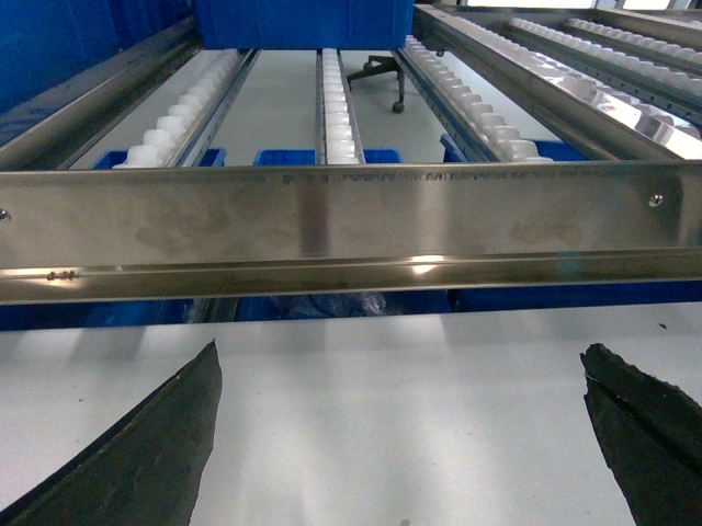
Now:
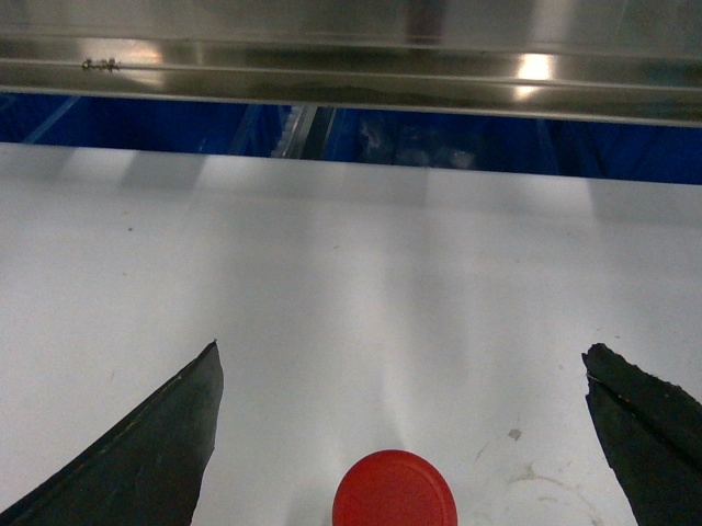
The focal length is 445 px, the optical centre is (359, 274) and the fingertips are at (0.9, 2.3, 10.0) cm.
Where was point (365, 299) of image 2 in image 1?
[283, 433]
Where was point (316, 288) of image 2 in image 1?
[244, 429]
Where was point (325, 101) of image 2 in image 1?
[239, 292]
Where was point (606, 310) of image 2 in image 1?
[460, 414]
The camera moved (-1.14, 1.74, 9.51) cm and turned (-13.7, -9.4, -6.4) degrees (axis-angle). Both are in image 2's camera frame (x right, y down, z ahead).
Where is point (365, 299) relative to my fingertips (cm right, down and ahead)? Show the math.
Same point in image 1: (283, 433)
Lens distortion: small, but the parallax is too slight for a reliable depth
Estimated depth ≈ 25.3 cm
Right of the camera = (x − centre x) × depth / focal length = (365 − 359) × 25.3 / 445 = 0.3 cm
Down from the camera = (y − centre y) × depth / focal length = (299 − 274) × 25.3 / 445 = 1.4 cm
From the fingertips = (right, down, depth) − fingertips = (0.3, 1.4, 25.3) − (0.9, 2.3, 10.0) = (-0.6, -0.9, 15.3) cm
If I closed now, would that point be between the fingertips? no
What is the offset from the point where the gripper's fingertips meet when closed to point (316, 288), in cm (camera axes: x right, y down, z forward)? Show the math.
Same point in image 1: (244, 429)
Lens distortion: small
Corrected for the turn = (244, 429) rotated by (13.7, 9.4, 6.4) degrees = (314, 306)
Parallax in y = 306 − 288 = 18 px
Pixels from centre = 306 − 274 = 32 px
Depth = (focal length × move down − pixels from centre × move ahead) / parallax = (445 × 1.74 − 32 × 9.51) / 18 = (774.3 − 304.32) / 18 = 469.98 / 18 = 26.1 cm
Right of the camera = (x − centre x) × depth / focal length = (316 − 359) × 26.1 / 445 = -2.5 cm
Down from the camera = (y − centre y) × depth / focal length = (288 − 274) × 26.1 / 445 = 0.8 cm
From the fingertips = (right, down, depth) − fingertips = (-2.5, 0.8, 26.1) − (0.9, 2.3, 10.0) = (-3.4, -1.5, 16.1) cm
If I closed now, would that point be between the fingertips? no
